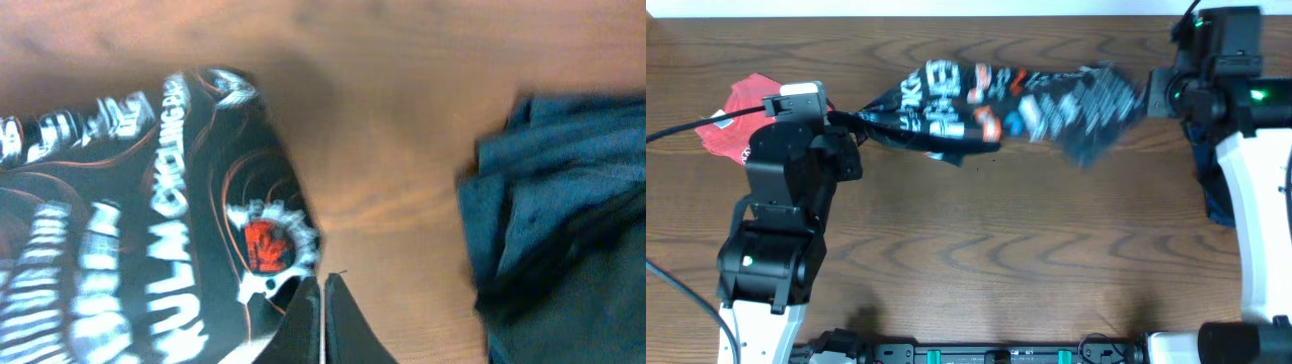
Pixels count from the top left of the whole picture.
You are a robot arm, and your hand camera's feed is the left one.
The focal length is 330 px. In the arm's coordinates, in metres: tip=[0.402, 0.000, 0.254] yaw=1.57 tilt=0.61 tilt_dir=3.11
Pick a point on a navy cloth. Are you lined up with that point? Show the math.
Navy cloth: at (565, 222)
Spot straight below the gripper: (315, 257)
Offset right in the picture ≈ 0.241 m
Offset up in the picture ≈ 0.036 m
Picture right, in the arm's axes = (cos(yaw), sin(yaw)) = (cos(1.57), sin(1.57)) = (0.001, 1.000)
Picture up, in the arm's axes = (-sin(yaw), cos(yaw)) = (-1.000, 0.001)
Move = offset right · picture right + offset up · picture up = 0.241 · (0.001, 1.000) + 0.036 · (-1.000, 0.001) = (-0.036, 0.241) m
Target = tip + move = (0.402, 0.000) + (-0.036, 0.241) = (0.366, 0.241) m
Length of the move = √((-0.036)² + 0.241²) = 0.244 m
Lined up (within 0.02 m)? 0.244 ≥ 0.02, so no
